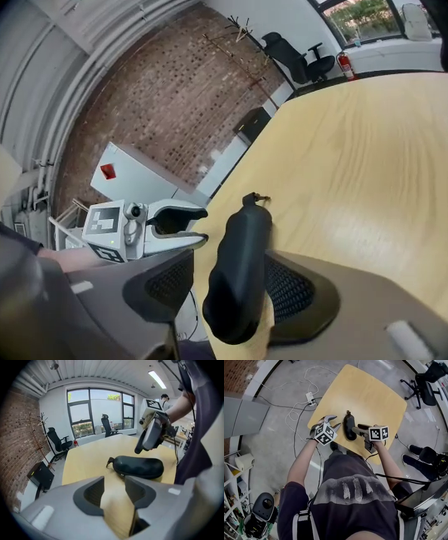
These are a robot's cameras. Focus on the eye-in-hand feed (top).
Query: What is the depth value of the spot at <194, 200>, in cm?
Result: The depth is 135.1 cm.
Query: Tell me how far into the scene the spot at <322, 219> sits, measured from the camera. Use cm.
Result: The depth is 11.9 cm.
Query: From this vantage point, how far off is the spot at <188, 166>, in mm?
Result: Maybe 1802 mm.
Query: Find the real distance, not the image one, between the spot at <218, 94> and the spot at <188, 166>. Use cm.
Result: Close to 113.6 cm.
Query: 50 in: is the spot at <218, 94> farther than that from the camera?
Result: Yes
